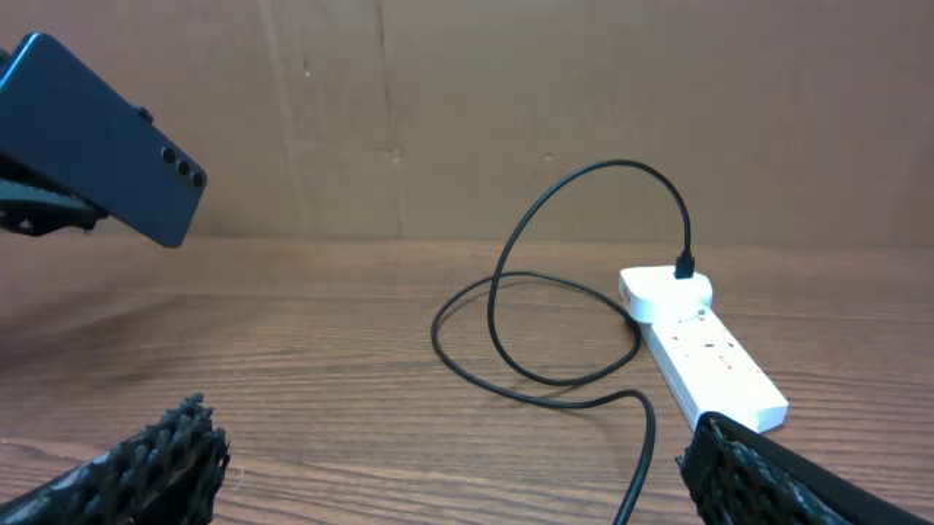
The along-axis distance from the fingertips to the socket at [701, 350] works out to 22.8cm.
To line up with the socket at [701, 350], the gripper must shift right.
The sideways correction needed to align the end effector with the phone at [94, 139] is 26.1cm to the left.
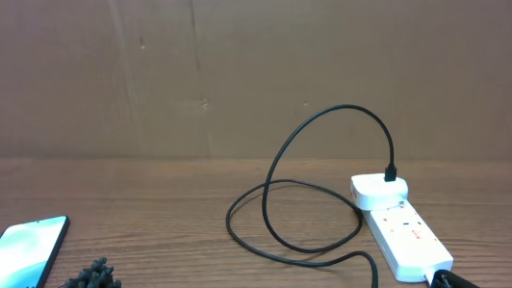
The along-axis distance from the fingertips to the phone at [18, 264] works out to 20.7cm.
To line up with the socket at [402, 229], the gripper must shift right.
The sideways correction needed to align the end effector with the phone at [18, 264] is 30.1cm to the left.
